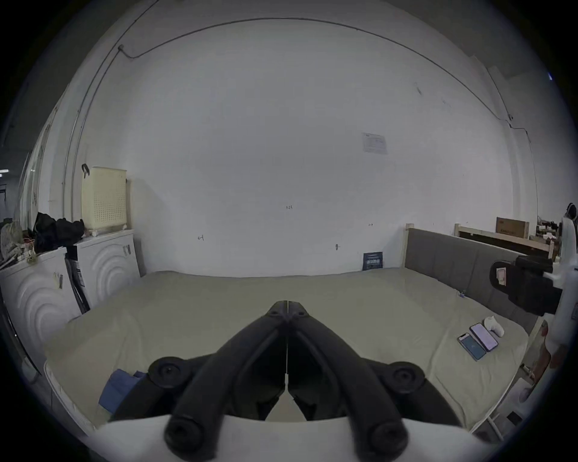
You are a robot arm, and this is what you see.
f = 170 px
Q1. How far off is the spot at pixel (241, 273) from whoever took this picture?
A) 1163 millimetres
B) 540 millimetres
C) 2503 millimetres
A1. A

Q2. what depth is the spot at pixel (336, 315) at
A) 1373 millimetres
B) 947 millimetres
C) 653 millimetres
D) 451 millimetres
A2. C

Q3. In three-dimensional space, how far apart are the spot at pixel (336, 315) and the spot at pixel (210, 215)?
A) 1911 millimetres
B) 996 millimetres
C) 519 millimetres
D) 270 millimetres
A3. B

Q4. How far from the camera would you say the spot at pixel (256, 306) is?
A) 742 millimetres
B) 382 millimetres
C) 196 millimetres
A4. A

Q5. What depth does the camera see the spot at pixel (329, 83) at?
A) 638 millimetres
B) 996 millimetres
C) 408 millimetres
D) 261 millimetres
A5. B

